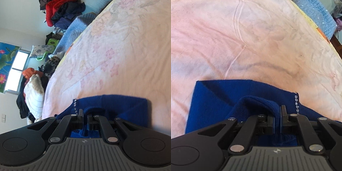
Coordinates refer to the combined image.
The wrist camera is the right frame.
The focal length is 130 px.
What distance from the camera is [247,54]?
20.7 centimetres

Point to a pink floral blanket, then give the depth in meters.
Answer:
[224, 29], 0.193 meters

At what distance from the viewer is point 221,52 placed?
183 millimetres

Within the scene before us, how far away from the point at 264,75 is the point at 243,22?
102mm

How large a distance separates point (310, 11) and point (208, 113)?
0.551m

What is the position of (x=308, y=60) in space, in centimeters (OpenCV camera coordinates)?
(12.2, -5.8, 29.6)

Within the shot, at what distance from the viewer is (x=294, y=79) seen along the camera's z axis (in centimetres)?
25.0

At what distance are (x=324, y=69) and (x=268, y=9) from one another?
0.699 feet

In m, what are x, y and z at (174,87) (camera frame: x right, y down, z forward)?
(-0.099, 0.004, 0.140)

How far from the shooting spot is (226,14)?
7.94 inches

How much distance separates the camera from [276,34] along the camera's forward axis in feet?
0.840

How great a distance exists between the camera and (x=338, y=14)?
1298mm

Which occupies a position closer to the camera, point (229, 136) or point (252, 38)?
point (229, 136)

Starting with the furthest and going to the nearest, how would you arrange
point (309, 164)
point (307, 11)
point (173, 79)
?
point (307, 11), point (173, 79), point (309, 164)

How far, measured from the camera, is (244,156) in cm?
5.7

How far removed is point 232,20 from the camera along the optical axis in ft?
0.674

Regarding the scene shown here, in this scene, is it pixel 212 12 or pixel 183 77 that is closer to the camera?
pixel 183 77
